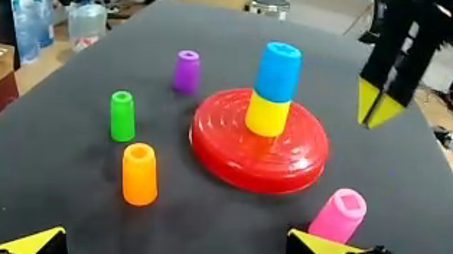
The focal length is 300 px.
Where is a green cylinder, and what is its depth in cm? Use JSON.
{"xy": [121, 100], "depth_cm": 33.1}
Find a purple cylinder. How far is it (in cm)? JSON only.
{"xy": [186, 78], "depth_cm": 45.0}
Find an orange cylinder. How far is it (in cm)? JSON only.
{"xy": [139, 165], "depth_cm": 25.6}
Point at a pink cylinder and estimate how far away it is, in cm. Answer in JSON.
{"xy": [344, 211], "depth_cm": 22.4}
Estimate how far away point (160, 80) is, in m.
0.487
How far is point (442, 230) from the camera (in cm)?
26.0
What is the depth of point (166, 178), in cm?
31.4
